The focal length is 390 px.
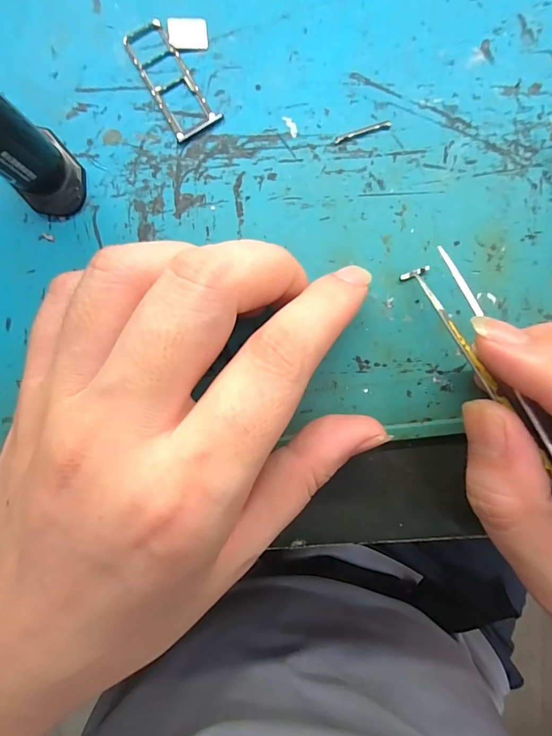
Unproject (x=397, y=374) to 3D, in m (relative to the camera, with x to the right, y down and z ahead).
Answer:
(0.044, 0.002, 0.141)

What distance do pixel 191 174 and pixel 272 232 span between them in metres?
0.034

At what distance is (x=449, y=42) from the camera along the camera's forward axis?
13.4cm

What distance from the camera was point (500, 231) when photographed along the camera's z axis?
0.138 metres

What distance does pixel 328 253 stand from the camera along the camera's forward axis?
137 millimetres

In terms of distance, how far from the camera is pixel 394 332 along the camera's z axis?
0.140 meters

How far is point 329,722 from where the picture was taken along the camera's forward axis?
210 millimetres

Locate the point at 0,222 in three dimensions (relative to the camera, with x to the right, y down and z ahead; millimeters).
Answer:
(-95, -50, 133)

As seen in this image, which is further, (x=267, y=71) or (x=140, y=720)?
(x=140, y=720)

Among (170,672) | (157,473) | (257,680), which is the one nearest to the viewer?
(157,473)

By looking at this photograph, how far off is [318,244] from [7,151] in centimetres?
9.5

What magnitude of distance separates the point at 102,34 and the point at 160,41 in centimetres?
1.9

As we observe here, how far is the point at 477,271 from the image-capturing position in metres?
0.139

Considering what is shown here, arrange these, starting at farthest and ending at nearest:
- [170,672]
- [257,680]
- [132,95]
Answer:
[170,672], [257,680], [132,95]

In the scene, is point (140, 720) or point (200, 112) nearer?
point (200, 112)

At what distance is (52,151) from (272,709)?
0.288m

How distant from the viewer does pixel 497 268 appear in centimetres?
13.9

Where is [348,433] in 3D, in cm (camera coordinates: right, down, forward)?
(2.3, 2.0, 12.1)

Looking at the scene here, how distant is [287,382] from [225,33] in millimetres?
125

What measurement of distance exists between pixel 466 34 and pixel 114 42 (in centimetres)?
12.1

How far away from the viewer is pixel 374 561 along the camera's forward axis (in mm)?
334

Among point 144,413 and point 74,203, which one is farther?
point 74,203

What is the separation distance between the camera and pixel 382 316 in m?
0.139
